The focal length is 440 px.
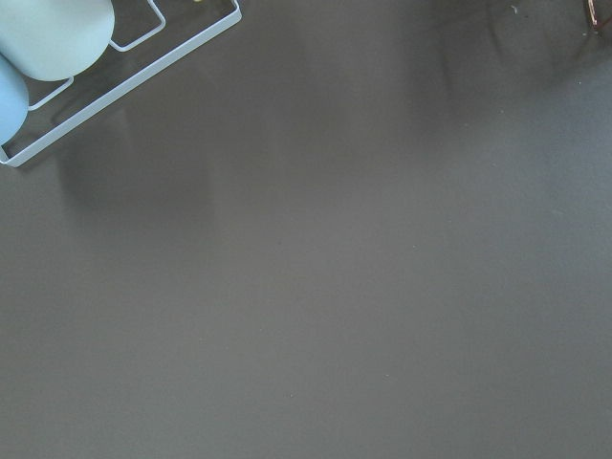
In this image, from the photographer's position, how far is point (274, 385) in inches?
13.84

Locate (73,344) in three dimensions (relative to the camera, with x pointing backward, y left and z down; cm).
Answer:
(-35.5, 18.7, 9.0)

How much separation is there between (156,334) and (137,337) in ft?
0.05

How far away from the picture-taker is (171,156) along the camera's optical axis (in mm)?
359

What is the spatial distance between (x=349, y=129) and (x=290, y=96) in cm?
5.5

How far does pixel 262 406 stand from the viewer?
0.35 metres

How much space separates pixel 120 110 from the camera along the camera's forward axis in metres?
0.36

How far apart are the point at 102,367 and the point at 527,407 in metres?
0.34

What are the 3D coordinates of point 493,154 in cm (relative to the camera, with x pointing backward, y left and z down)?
(-35.5, -14.9, -6.2)

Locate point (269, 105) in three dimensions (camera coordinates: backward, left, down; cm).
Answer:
(-35.9, 3.0, -10.2)

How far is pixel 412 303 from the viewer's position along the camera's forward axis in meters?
0.35

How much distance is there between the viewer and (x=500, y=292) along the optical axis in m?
0.35

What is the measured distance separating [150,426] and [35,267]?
0.516 ft

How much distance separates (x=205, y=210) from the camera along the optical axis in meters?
0.36

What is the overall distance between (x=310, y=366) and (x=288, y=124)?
0.19m

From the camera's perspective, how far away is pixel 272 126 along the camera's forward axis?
14.12 inches

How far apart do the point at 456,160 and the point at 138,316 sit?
0.28m

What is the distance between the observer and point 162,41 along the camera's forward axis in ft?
1.18
